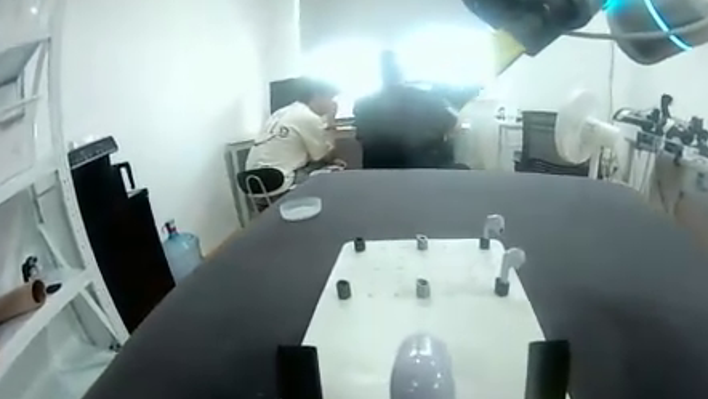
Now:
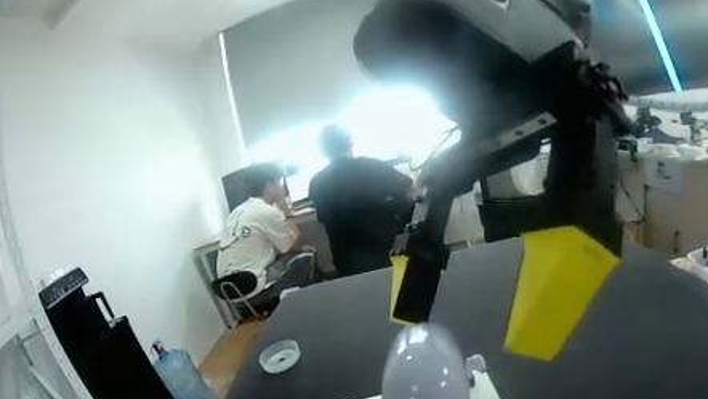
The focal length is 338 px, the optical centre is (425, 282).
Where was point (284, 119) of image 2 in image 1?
[345, 39]
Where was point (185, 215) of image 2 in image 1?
[225, 110]
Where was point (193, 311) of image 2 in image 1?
[212, 201]
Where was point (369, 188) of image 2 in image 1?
[414, 117]
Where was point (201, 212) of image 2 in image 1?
[242, 110]
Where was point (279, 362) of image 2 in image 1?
[299, 212]
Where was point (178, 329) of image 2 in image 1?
[194, 215]
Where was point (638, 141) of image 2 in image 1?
[684, 148]
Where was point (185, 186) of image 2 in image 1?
[232, 83]
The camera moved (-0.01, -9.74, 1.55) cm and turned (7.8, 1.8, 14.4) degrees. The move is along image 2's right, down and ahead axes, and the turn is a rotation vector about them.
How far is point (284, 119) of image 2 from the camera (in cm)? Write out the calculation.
Same point in image 1: (345, 39)
Lens distortion: too large to triangulate
Depth by eye ≈ 231.3 cm
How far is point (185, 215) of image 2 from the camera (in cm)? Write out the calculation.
Same point in image 1: (225, 110)
Lens distortion: too large to triangulate
Depth by eye ≈ 196.1 cm
